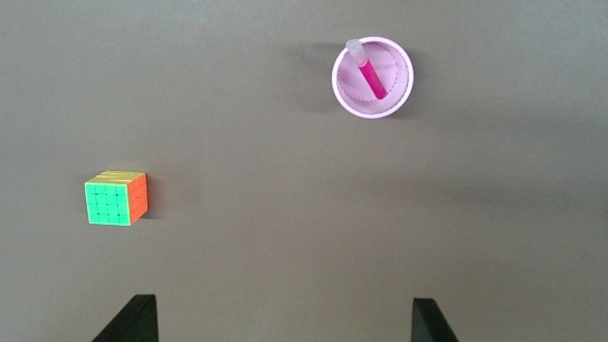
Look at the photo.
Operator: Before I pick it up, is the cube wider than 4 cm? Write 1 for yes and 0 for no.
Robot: 1
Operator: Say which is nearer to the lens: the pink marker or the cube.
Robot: the pink marker
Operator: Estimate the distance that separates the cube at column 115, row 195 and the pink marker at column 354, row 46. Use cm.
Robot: 36.6 cm
